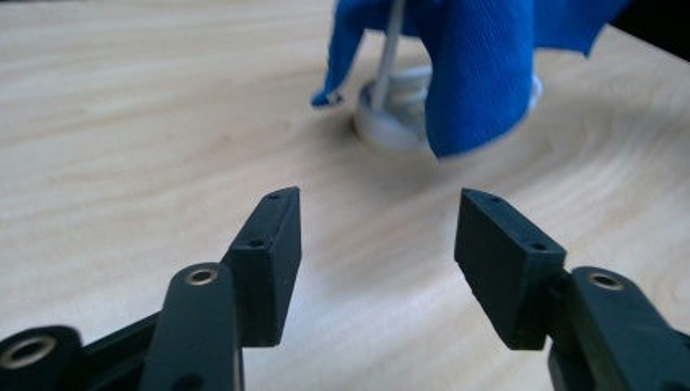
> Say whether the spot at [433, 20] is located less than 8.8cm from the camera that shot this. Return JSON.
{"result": false}
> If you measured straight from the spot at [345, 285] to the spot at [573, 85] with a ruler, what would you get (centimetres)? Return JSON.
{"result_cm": 33.0}
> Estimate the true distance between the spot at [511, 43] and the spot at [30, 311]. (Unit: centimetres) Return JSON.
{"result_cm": 23.3}
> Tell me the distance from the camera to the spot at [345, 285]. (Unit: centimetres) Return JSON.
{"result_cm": 17.5}
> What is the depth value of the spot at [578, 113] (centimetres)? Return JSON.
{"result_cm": 31.9}
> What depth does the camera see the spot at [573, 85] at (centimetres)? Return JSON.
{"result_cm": 35.4}
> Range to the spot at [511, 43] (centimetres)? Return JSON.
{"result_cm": 14.9}
